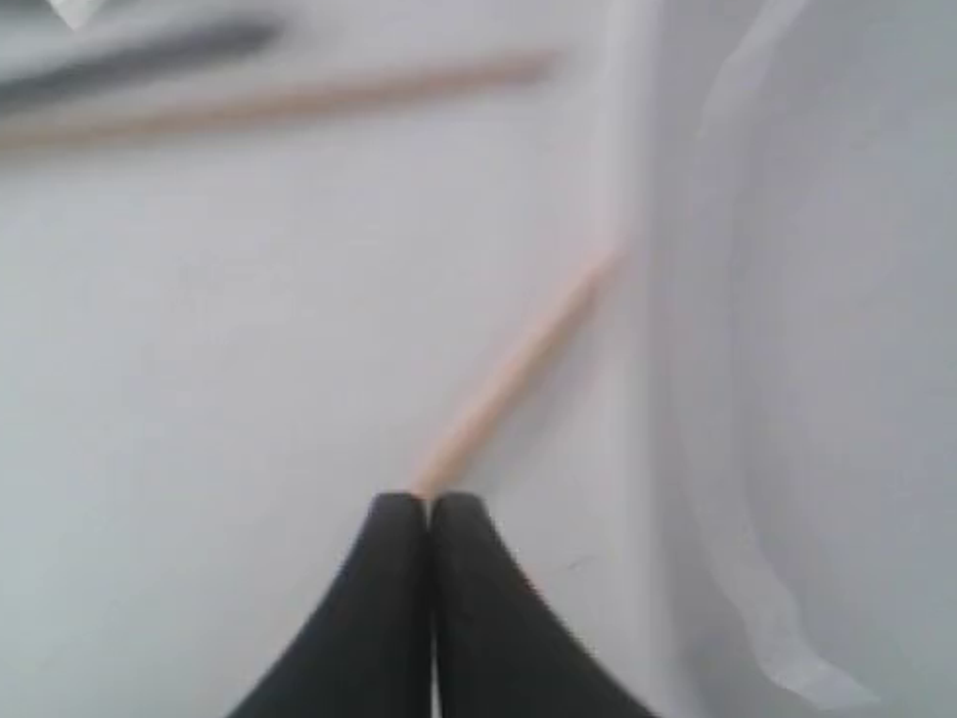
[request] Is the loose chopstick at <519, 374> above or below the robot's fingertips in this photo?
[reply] above
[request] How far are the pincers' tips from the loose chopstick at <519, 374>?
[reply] 13.5 cm
